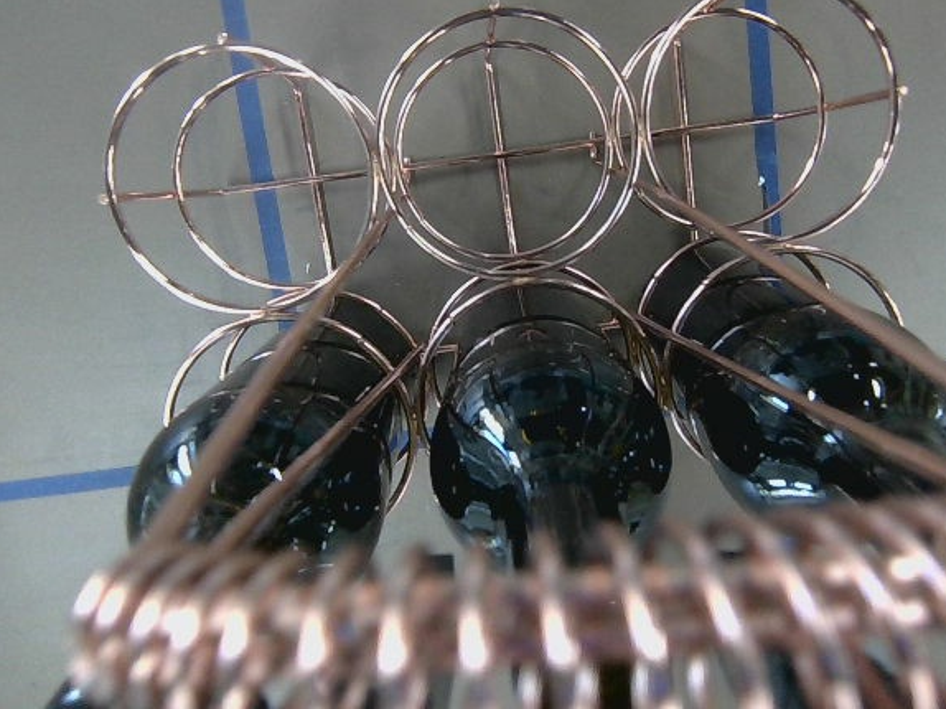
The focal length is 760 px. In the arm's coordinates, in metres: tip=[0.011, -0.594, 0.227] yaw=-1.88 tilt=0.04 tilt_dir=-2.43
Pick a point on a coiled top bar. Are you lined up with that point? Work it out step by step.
Coiled top bar: at (539, 617)
Going straight down, the gripper lands at: (537, 381)
Error right in the image: about -0.010 m
Error up in the image: about 0.015 m, ignoring height (the point only appears below the landing spot because of the viewpoint)
Image right, in the arm's axes = (cos(yaw), sin(yaw)) = (cos(-1.88), sin(-1.88)) = (-0.304, -0.953)
Image up, in the arm's axes = (-sin(yaw), cos(yaw)) = (0.953, -0.304)
Move = error right * image right + error up * image up = -0.010 * (-0.304, -0.953) + 0.015 * (0.953, -0.304) = (0.017, 0.005) m
Goal = tip + move = (0.011, -0.594) + (0.017, 0.005) = (0.028, -0.589) m
Distance to move = sqrt(0.017^2 + 0.005^2) = 0.018 m
Lined up (within 0.02 m)? 0.018 < 0.02, so yes
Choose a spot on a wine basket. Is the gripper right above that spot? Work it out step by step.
Wine basket: at (495, 144)
Going straight down, the gripper lands at: (537, 381)
Error right in the image: about -0.018 m
Error up in the image: about 0.115 m
Image right, in the arm's axes = (cos(yaw), sin(yaw)) = (cos(-1.88), sin(-1.88)) = (-0.304, -0.953)
Image up, in the arm's axes = (-sin(yaw), cos(yaw)) = (0.953, -0.304)
Move = error right * image right + error up * image up = -0.018 * (-0.304, -0.953) + 0.115 * (0.953, -0.304) = (0.115, -0.018) m
Goal = tip + move = (0.011, -0.594) + (0.115, -0.018) = (0.126, -0.612) m
Distance to move = sqrt(0.115^2 + (-0.018)^2) = 0.116 m
Lined up (within 0.02 m)? 0.116 >= 0.02, so no
